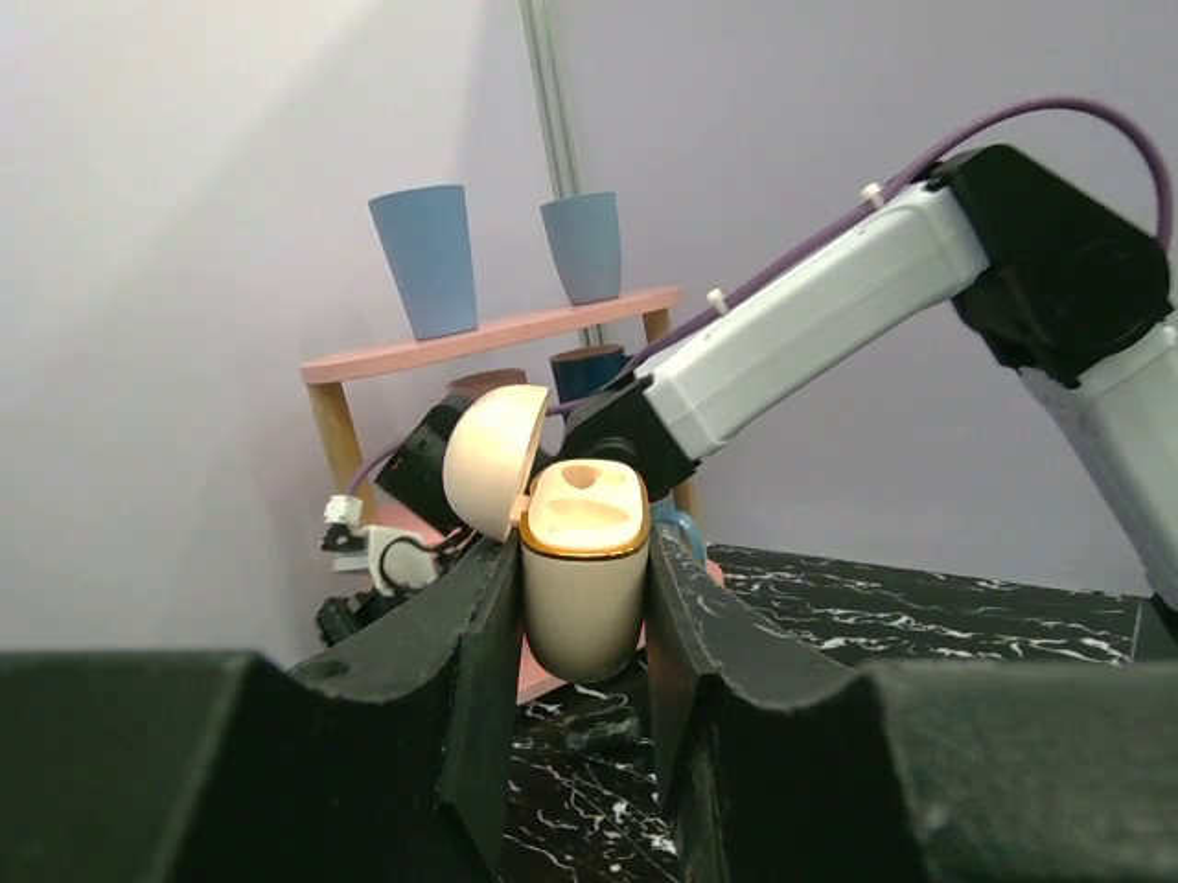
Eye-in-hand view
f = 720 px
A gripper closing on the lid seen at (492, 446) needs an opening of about 1.6 centimeters.
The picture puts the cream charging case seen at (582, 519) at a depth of 12.2 centimeters.
